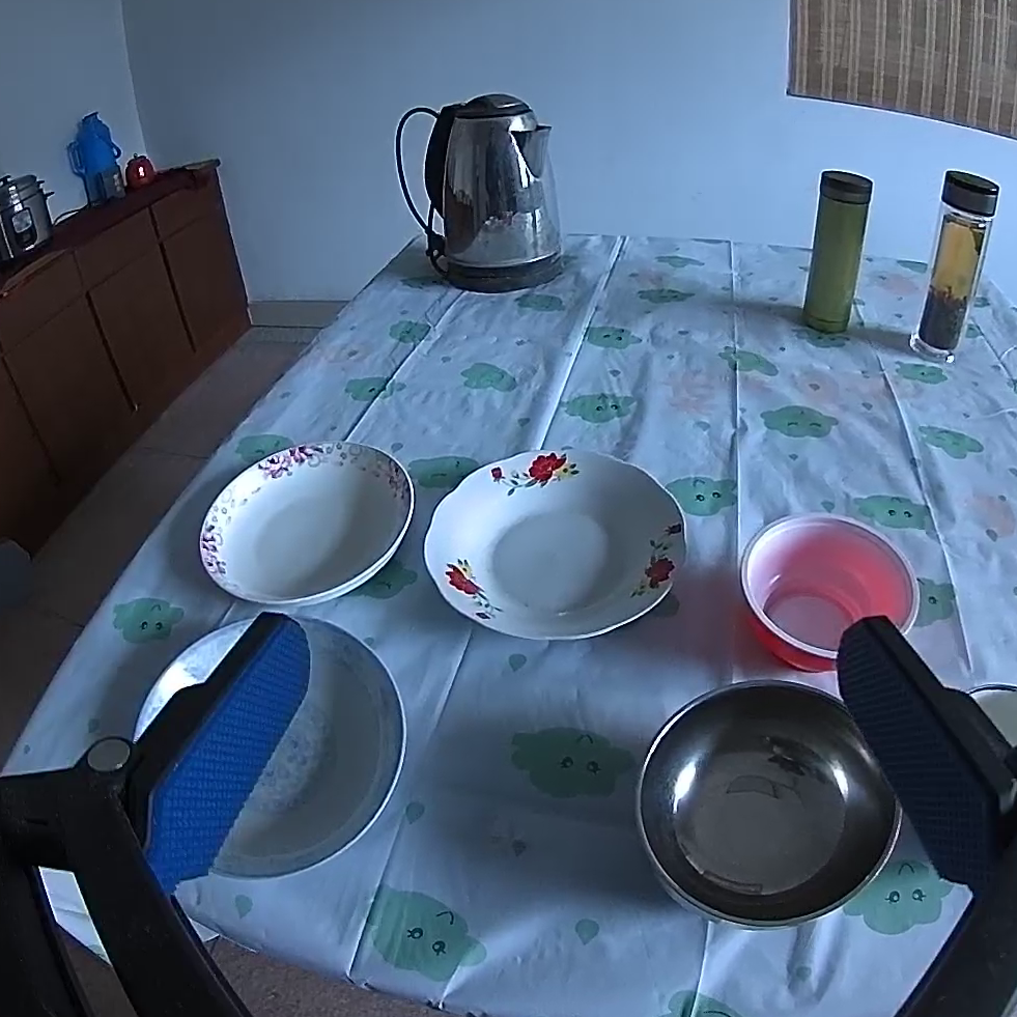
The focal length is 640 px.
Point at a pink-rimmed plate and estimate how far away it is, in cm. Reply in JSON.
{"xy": [308, 524], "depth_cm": 47.6}
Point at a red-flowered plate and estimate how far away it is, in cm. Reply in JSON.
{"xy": [544, 542], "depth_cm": 45.8}
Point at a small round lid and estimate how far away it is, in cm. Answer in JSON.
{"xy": [965, 191], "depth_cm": 54.5}
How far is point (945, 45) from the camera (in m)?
1.455
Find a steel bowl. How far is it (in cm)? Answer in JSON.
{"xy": [769, 809], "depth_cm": 26.4}
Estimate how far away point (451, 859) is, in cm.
27.5
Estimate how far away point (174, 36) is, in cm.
182.1
